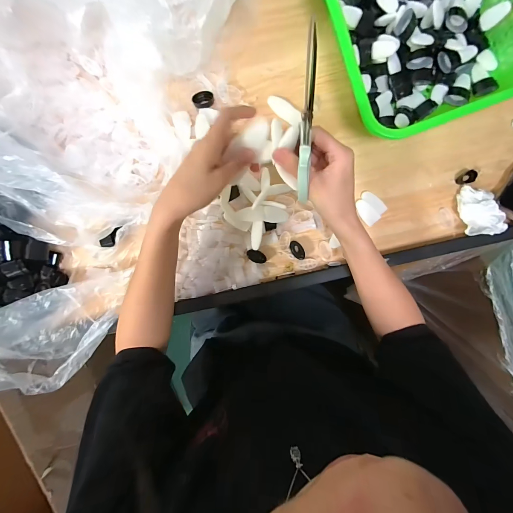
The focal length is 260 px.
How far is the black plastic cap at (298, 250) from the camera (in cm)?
42.3
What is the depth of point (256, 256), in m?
0.420
